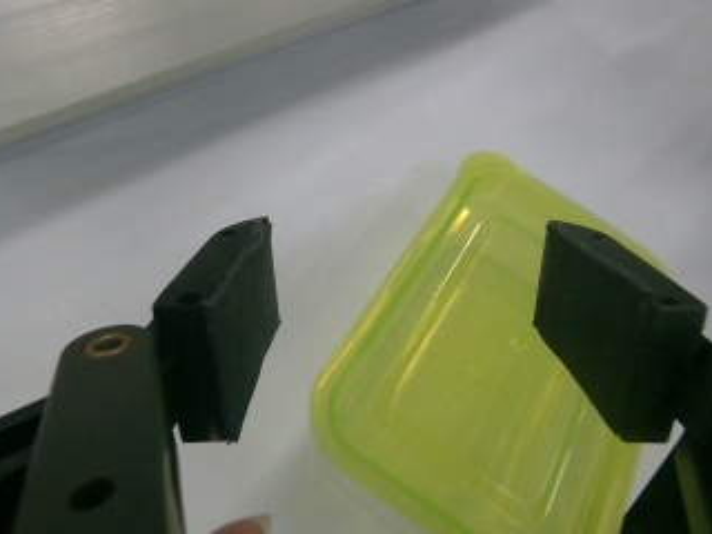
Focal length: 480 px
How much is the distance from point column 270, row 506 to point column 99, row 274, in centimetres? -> 12.1 cm
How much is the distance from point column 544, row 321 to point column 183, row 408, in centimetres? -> 8.2 cm
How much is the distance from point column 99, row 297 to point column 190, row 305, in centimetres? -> 15.5 cm
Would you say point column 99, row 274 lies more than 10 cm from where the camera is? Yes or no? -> yes
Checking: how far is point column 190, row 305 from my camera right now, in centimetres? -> 7.6 cm
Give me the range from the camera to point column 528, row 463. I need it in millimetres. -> 207 mm
